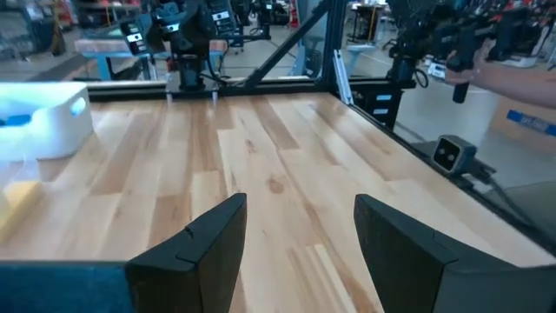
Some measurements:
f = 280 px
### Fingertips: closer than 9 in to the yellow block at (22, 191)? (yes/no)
No.

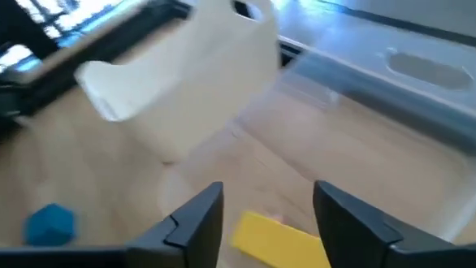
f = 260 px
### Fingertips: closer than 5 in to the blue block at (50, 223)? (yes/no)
No.

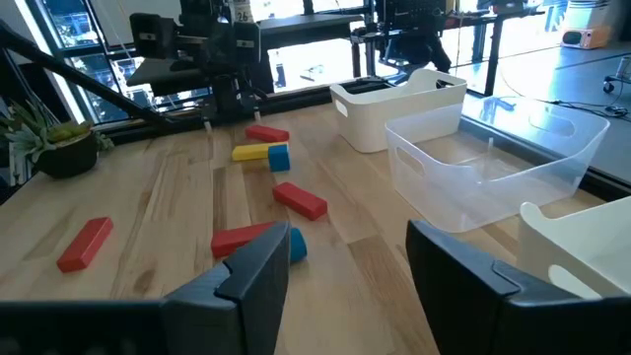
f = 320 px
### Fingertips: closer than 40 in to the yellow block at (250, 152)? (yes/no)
Yes.

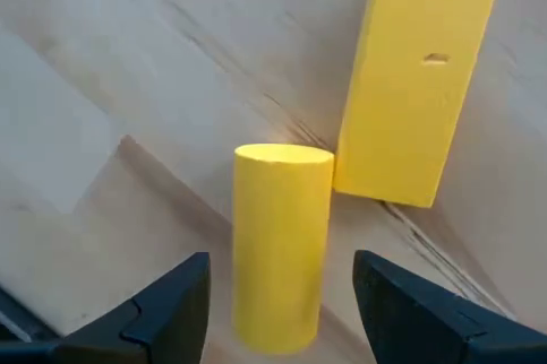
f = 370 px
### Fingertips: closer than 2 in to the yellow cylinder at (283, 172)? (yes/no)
Yes.

